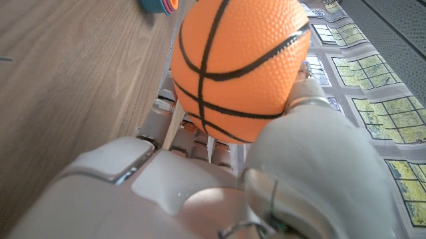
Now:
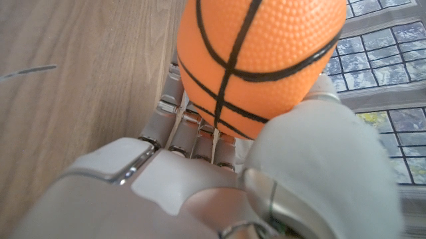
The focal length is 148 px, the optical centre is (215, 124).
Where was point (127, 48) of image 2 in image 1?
[100, 61]
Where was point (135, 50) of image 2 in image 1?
[108, 65]
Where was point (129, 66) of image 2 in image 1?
[98, 77]
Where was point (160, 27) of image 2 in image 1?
[138, 51]
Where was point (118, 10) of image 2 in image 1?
[100, 27]
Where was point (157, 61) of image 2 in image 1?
[128, 80]
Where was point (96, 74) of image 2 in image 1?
[59, 78]
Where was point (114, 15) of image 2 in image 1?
[95, 30]
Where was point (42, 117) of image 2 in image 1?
out of view
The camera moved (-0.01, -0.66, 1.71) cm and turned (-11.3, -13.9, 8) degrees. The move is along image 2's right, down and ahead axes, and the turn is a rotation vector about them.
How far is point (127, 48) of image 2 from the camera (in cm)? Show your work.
Match in image 1: (100, 61)
Lens distortion: small, but non-square pixels can throw off triangulation
Estimated depth ≈ 18.5 cm
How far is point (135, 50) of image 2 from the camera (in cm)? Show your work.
Match in image 1: (108, 65)
Lens distortion: small, but non-square pixels can throw off triangulation
Estimated depth ≈ 19.5 cm
